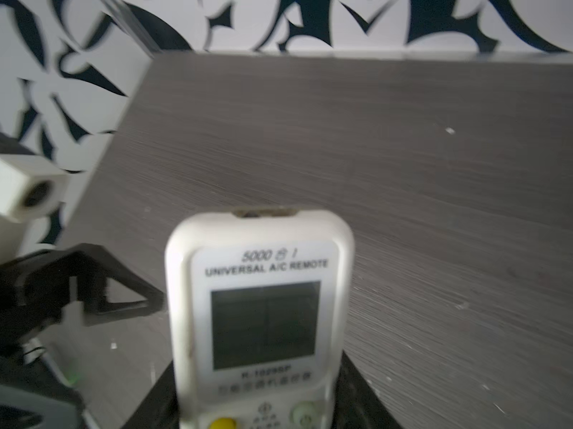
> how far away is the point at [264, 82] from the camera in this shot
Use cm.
approximately 48.5 cm
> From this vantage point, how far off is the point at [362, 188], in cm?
approximately 36.3 cm
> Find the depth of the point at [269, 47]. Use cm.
approximately 53.1 cm
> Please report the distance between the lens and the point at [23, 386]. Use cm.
approximately 9.4 cm
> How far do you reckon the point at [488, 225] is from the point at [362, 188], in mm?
approximately 144 mm
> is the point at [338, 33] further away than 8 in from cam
yes
